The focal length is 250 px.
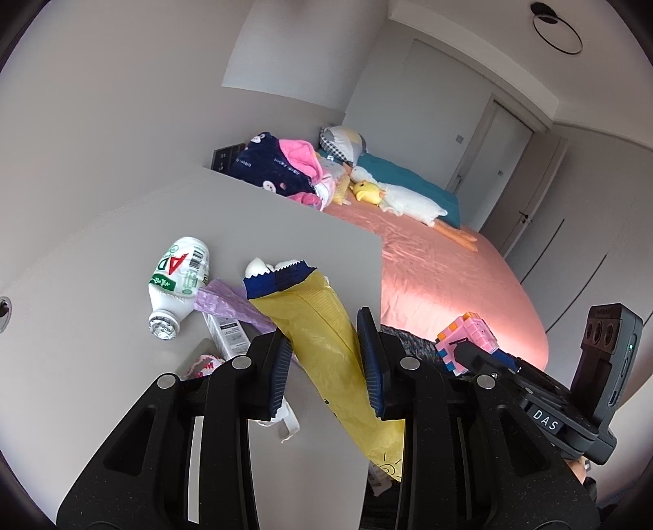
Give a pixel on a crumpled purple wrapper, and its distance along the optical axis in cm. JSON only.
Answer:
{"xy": [229, 306], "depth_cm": 22.4}

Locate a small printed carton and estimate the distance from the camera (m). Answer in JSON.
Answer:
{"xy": [229, 334], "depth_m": 0.224}

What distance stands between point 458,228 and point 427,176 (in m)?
1.271

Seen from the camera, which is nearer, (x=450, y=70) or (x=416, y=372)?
(x=416, y=372)

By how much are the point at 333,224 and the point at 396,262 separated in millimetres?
670

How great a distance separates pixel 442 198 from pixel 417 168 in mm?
1172

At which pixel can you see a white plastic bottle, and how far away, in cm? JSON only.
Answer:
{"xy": [180, 281], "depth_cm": 24.6}

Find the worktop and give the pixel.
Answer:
(123, 387)

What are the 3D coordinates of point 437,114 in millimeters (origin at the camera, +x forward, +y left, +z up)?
(2501, -1358, 1780)

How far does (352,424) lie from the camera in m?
0.104

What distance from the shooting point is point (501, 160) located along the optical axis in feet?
11.205

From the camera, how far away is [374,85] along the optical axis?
2425mm

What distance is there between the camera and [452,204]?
2027 mm

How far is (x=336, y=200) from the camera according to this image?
1.444m

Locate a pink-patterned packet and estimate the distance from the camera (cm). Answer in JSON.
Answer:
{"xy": [204, 365], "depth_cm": 18.6}

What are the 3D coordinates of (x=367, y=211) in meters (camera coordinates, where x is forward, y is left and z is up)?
(1.518, -0.245, 0.294)

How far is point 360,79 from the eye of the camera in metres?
2.405

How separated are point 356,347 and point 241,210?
43.0cm

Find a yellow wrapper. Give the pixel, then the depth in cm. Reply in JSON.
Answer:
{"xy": [327, 347], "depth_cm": 10.0}

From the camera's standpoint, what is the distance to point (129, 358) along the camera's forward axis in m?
0.177

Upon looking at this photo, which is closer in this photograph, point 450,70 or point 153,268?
point 153,268

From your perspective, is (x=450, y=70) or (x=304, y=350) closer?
(x=304, y=350)

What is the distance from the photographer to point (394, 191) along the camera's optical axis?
1.712m
